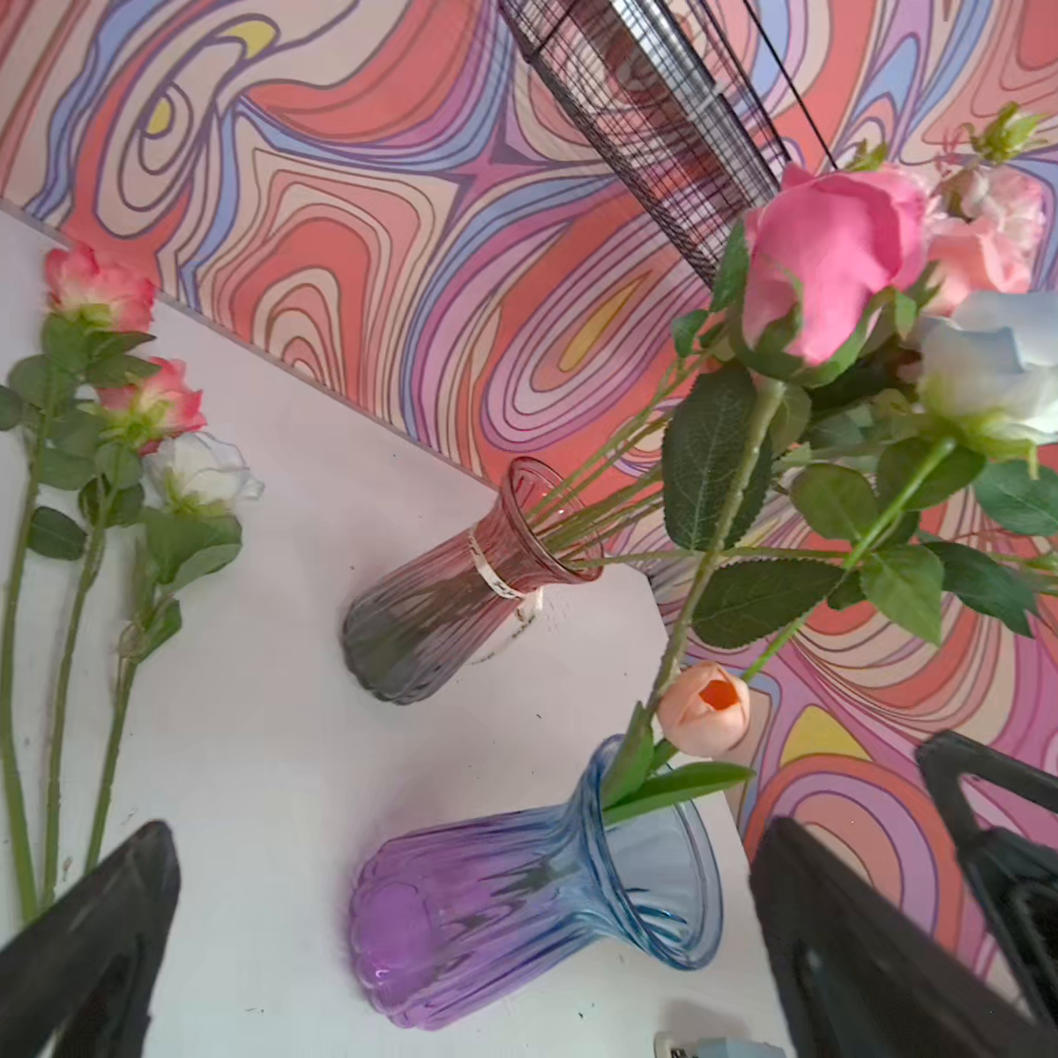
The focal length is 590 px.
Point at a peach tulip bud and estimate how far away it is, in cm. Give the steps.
Pixel: (704, 703)
Edge pixels: (678, 749), (732, 675)
Span in pixels = √((732 − 678)² + (749 − 675)²) = 92 px
Real span ≈ 3.7 cm
Depth = focal length × real span / span in pixels = 590 × 3.7 / 92 = 23.7 cm
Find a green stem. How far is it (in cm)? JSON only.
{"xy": [946, 446], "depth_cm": 27.4}
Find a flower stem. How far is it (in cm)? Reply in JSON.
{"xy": [100, 523], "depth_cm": 40.6}
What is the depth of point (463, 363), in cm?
73.7
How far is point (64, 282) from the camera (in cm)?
47.2
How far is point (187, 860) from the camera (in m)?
0.349
